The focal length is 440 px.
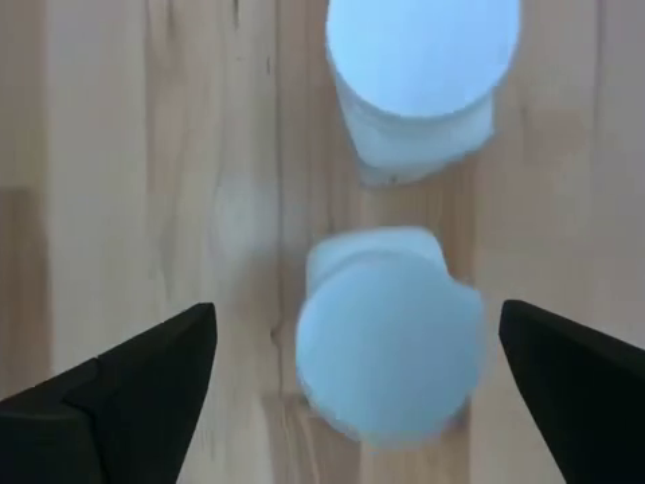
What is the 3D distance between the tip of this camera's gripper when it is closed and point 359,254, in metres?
0.025

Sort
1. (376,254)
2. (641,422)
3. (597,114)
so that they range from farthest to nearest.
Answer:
(597,114) > (376,254) > (641,422)

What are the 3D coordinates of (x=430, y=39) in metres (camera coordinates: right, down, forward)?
(0.021, -0.039, 0.085)

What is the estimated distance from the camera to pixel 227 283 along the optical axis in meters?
0.173

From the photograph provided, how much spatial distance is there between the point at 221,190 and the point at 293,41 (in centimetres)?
6.4

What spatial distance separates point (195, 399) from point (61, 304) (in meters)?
0.119

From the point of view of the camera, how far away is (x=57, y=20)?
0.573 ft

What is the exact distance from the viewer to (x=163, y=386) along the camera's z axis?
78 millimetres

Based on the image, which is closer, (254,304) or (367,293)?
(367,293)

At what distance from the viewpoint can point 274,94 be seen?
0.169 meters

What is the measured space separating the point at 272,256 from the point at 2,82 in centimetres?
13.3

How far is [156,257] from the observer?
0.573ft

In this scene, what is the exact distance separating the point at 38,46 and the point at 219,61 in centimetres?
7.6

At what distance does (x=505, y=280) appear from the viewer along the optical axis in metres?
0.165

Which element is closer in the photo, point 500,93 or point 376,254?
point 376,254

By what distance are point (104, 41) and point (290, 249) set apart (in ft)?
0.370

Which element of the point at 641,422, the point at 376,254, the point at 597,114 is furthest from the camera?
the point at 597,114

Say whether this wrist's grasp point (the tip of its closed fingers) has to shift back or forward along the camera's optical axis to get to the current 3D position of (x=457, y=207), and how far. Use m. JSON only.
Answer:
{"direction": "forward", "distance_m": 0.056}

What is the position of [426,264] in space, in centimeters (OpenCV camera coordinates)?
(2.0, 0.4, 8.5)

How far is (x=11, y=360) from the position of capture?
0.180 meters

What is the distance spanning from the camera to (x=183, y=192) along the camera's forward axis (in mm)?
173

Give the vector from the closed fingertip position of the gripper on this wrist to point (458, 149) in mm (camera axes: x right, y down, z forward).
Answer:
(25, -43, 1)

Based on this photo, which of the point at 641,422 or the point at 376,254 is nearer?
the point at 641,422

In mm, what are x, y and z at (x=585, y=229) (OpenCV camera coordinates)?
(98, -5, 162)

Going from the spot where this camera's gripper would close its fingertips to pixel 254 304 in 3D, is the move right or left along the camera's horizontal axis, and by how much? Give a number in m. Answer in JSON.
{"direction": "left", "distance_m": 0.036}

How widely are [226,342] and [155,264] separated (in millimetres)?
43

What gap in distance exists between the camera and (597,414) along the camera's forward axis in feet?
0.245
